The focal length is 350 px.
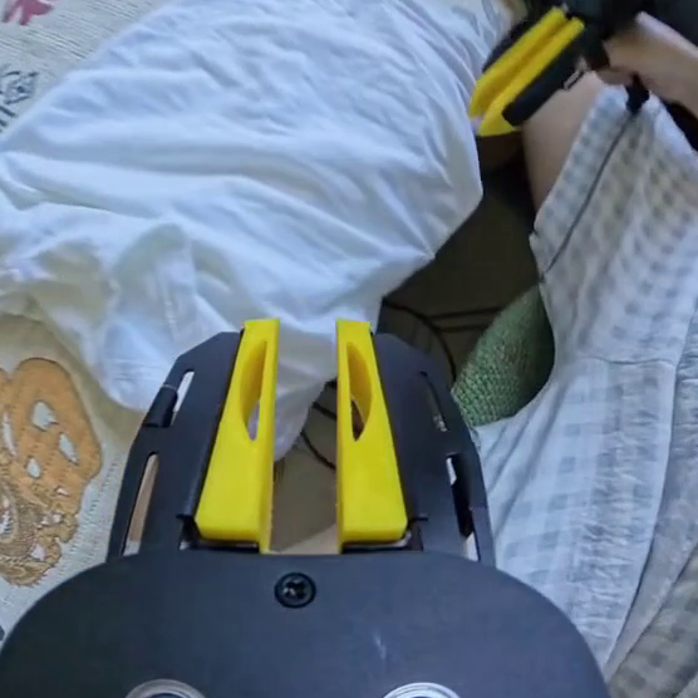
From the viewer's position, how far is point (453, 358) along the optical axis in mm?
1046

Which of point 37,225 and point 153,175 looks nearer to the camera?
point 37,225

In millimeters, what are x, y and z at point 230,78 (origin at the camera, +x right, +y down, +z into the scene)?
(-107, -253, 258)

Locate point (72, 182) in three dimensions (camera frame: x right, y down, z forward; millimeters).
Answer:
(-228, -135, 213)

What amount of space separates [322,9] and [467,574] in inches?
19.23

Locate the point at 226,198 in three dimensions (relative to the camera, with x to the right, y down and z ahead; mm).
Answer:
(-99, -122, 261)

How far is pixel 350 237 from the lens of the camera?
0.307 meters

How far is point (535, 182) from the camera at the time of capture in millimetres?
419

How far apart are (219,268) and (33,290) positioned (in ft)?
0.468

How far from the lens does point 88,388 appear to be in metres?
0.223

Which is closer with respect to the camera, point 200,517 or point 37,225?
point 200,517

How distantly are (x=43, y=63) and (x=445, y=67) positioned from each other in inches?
18.10

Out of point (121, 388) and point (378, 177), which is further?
point (378, 177)

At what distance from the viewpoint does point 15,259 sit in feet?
0.547

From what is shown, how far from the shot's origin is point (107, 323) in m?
0.202

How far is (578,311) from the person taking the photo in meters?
0.297

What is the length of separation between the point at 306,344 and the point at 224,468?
210mm

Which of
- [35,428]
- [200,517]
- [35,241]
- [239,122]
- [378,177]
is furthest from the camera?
[378,177]

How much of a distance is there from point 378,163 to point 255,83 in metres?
0.144

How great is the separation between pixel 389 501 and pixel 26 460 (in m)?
0.300

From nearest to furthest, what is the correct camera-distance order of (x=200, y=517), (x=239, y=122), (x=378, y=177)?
(x=200, y=517) < (x=239, y=122) < (x=378, y=177)

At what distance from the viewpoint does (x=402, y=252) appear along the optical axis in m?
0.343

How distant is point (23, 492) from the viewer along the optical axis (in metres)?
0.198
